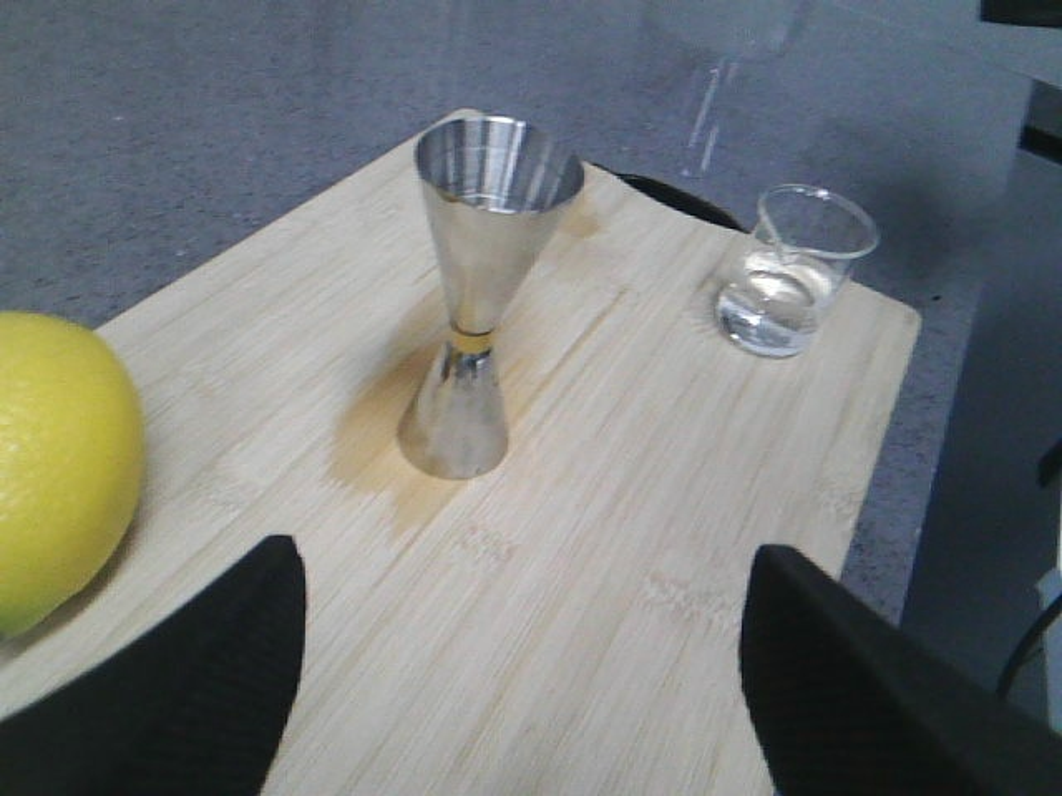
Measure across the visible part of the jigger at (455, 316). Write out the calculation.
Real size: about 12.1 cm
Opposite edges: (413, 463), (513, 119)
Size in pixels = sqrt((513 - 413)^2 + (463 - 119)^2) = 358 px
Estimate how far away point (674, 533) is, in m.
0.287
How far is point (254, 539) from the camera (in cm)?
25.5
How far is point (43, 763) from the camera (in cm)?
6.1
